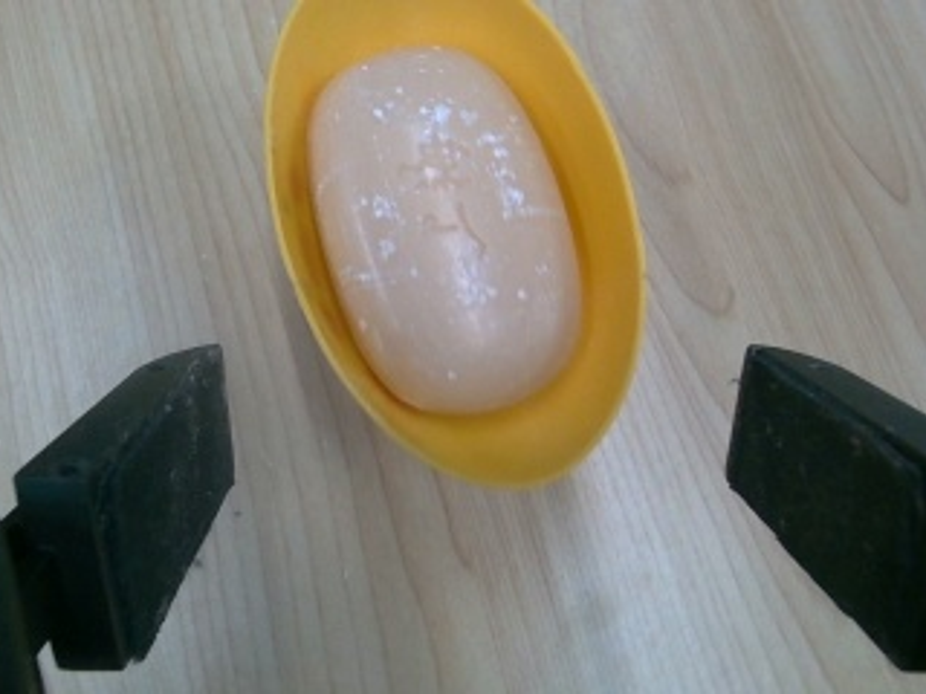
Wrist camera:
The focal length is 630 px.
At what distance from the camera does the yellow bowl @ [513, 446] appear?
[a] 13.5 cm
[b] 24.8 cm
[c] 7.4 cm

[a]

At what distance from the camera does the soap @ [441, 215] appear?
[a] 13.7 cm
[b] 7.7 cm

[a]

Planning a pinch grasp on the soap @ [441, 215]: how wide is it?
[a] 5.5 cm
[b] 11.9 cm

[a]

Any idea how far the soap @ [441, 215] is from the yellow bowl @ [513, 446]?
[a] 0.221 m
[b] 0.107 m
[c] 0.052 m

[c]

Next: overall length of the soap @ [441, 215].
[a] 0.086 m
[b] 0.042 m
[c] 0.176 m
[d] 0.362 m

[a]

